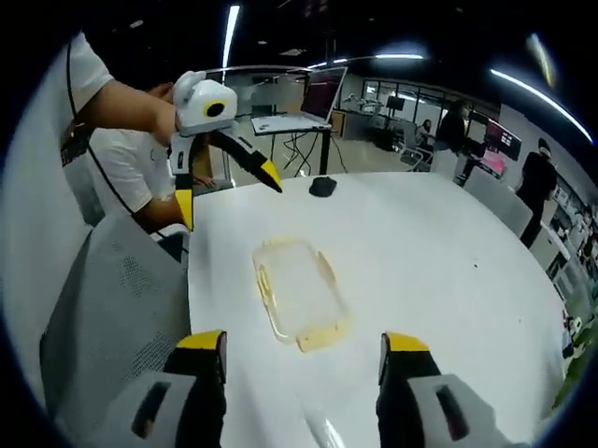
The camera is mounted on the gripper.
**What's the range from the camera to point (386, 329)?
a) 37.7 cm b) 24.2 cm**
b

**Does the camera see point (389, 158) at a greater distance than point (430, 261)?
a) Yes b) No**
a

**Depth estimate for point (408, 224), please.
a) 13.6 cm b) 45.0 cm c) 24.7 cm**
b

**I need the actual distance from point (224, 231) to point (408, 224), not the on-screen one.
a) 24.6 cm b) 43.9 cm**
b

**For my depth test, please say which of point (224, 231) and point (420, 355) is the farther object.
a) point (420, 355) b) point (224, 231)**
b

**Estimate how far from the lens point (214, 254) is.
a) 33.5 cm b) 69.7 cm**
a

